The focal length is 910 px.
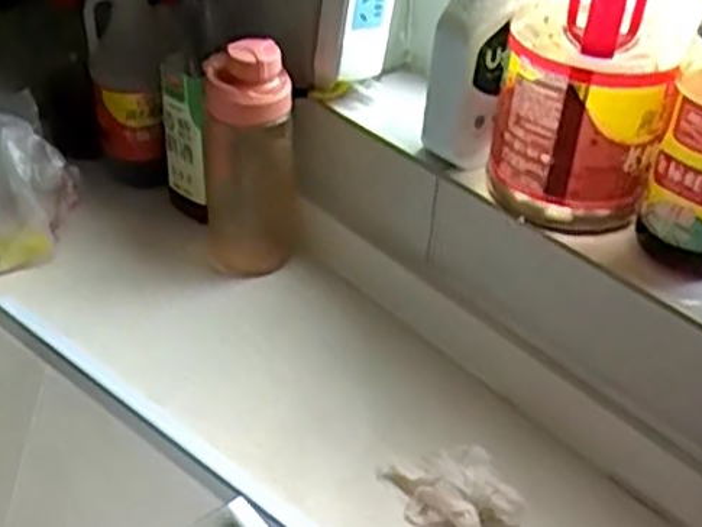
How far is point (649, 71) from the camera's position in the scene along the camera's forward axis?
0.552 meters

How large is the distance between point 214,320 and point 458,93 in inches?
10.43

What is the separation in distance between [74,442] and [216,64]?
0.318 m

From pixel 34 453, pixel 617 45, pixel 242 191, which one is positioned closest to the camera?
pixel 617 45

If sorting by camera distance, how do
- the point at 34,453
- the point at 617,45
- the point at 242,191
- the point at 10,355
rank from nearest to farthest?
the point at 617,45, the point at 34,453, the point at 10,355, the point at 242,191

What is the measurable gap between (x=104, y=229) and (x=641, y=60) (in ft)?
1.675

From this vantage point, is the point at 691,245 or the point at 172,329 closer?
the point at 691,245

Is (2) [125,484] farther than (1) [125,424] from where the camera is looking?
No

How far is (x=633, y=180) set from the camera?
0.590 m

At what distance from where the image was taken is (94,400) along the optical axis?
649mm

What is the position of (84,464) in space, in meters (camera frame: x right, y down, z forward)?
(-0.176, 0.132, 0.593)

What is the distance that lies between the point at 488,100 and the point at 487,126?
19 mm

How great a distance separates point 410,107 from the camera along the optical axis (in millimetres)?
766

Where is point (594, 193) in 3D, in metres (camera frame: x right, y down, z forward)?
(0.157, -0.045, 0.590)

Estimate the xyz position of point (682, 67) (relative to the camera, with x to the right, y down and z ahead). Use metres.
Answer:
(0.198, -0.117, 0.548)

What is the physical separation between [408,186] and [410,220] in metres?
0.027

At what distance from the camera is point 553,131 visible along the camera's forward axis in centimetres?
57.6

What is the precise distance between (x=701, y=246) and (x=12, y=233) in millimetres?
565

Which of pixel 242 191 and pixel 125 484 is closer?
pixel 125 484

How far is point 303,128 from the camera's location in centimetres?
75.2

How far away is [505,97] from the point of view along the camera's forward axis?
603mm

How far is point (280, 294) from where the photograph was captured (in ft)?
2.455

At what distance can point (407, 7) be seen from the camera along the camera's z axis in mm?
772
